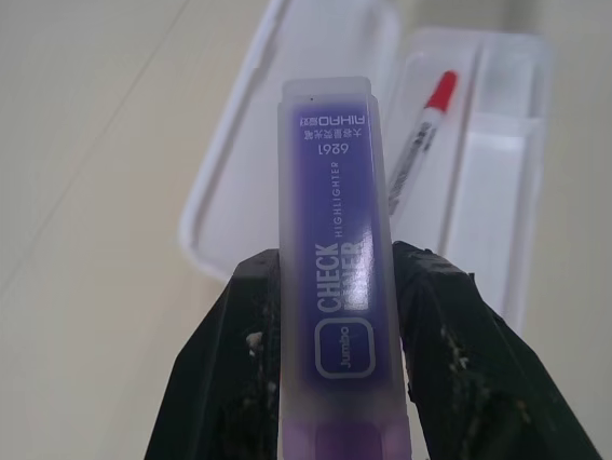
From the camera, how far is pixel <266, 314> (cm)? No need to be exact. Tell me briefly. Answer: From the viewpoint of this photo, pixel <266, 314> is 7 cm away.
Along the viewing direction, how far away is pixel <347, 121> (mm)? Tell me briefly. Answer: The camera sees pixel <347, 121> at a depth of 107 mm.
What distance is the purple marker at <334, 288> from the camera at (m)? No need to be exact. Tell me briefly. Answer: In camera coordinates, the purple marker at <334, 288> has a depth of 0.09 m.
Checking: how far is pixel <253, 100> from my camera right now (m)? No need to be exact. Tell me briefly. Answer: Pixel <253, 100> has a depth from the camera of 0.19 m.
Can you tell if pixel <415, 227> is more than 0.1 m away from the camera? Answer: yes
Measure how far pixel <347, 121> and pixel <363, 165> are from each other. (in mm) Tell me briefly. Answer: The 3D distance between pixel <347, 121> and pixel <363, 165> comes to 13 mm.
